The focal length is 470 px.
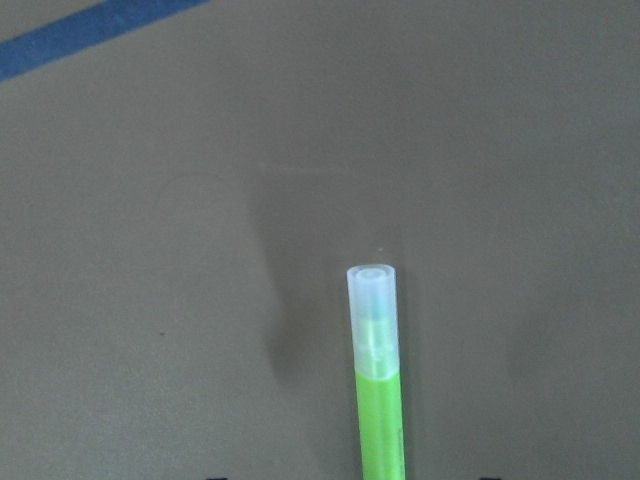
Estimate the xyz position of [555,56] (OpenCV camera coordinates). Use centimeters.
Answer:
(7.2, -5.7, 14.1)

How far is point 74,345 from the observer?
6.43 inches

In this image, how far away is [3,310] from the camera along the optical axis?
15.9 cm

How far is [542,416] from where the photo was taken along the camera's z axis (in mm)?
175

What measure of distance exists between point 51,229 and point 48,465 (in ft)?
0.309

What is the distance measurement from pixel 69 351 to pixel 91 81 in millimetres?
92

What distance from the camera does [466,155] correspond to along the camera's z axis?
0.488 ft

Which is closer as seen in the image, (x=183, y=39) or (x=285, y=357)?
(x=183, y=39)

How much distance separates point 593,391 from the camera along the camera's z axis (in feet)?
0.567

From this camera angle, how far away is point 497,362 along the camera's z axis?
169mm

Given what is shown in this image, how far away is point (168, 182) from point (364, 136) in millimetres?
64

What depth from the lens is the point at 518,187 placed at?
15.2 centimetres

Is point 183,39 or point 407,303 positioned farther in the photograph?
point 407,303

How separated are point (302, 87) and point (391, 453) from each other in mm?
130

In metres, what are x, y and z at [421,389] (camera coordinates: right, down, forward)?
(0.037, 0.054, 0.171)

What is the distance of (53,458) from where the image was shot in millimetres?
176

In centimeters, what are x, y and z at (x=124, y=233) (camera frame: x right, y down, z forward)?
(-6.4, -0.3, 15.3)

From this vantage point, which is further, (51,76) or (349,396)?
(349,396)

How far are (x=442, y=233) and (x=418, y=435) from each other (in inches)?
3.11

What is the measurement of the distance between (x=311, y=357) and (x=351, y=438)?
1.47 inches

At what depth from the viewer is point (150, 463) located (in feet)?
0.581
